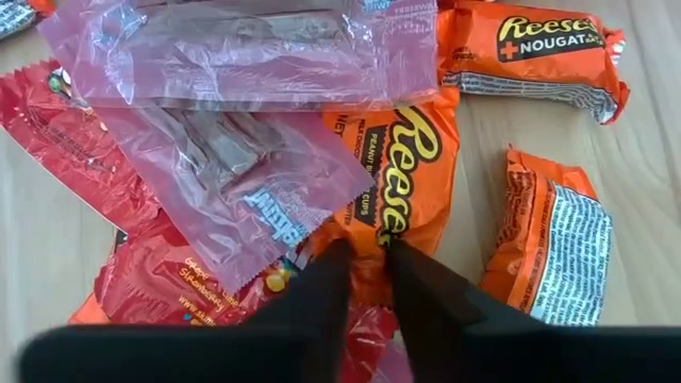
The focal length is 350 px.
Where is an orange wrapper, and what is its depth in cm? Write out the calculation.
Position in the image: (547, 267)
Edges: (502, 230), (609, 252)
Apparent span = √((609 − 502)² + (252 − 230)²) = 109 px
Real span ≈ 3.3 cm
Distance = focal length × real span ÷ apparent span = 350 × 3.3 ÷ 109 = 10.6 cm
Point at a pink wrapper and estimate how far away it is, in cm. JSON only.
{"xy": [204, 54], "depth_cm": 10.3}
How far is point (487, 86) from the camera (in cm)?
11.6
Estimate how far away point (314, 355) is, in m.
0.044
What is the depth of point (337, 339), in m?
0.071
